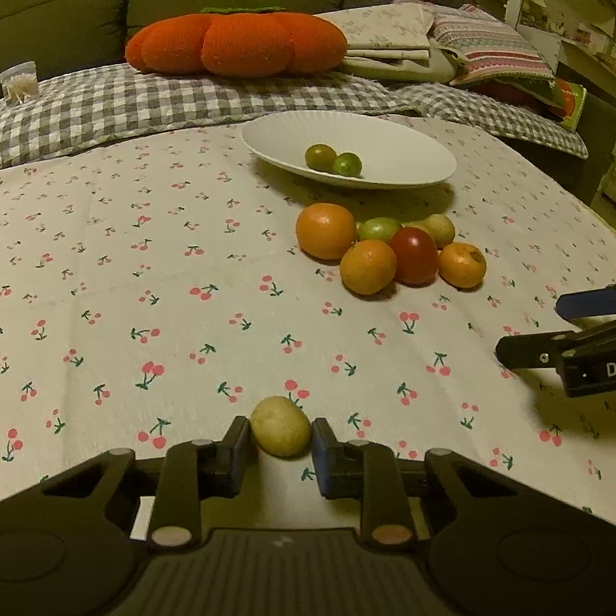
Which of the grey-and-white checked blanket at (136, 111) or the small pale yellow oval fruit at (280, 426) is the shorter distance from the camera? Use a full sentence. The nearer to the camera, of the grey-and-white checked blanket at (136, 111) and the small pale yellow oval fruit at (280, 426), is the small pale yellow oval fruit.
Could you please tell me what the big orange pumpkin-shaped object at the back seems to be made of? Knitted or woolly fabric
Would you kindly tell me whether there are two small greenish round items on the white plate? Yes, there are two.
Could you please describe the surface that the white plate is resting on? A pale cherry-print cloth
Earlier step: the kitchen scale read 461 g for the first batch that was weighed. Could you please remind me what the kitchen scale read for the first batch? The kitchen scale read 461 g for the first batch.
